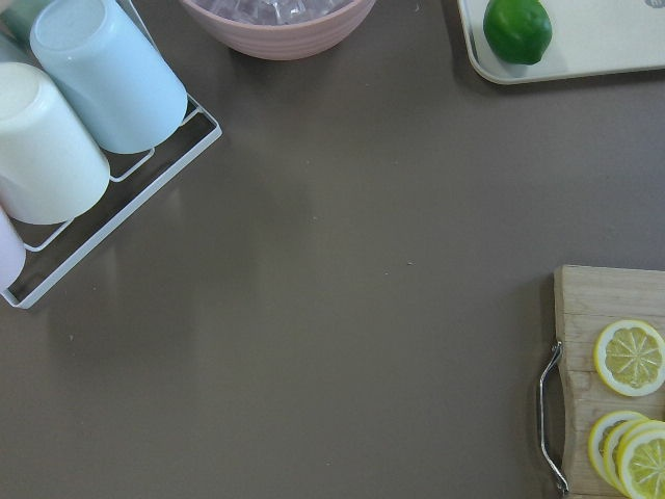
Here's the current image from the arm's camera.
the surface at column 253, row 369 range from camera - 15.2 in
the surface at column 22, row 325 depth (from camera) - 15.4 in
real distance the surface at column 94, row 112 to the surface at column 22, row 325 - 7.9 in
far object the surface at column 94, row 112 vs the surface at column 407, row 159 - The surface at column 407, row 159
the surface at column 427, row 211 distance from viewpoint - 16.5 in
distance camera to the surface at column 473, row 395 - 15.1 in
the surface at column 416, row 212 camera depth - 16.5 in
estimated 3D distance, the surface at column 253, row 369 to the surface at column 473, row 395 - 6.9 in
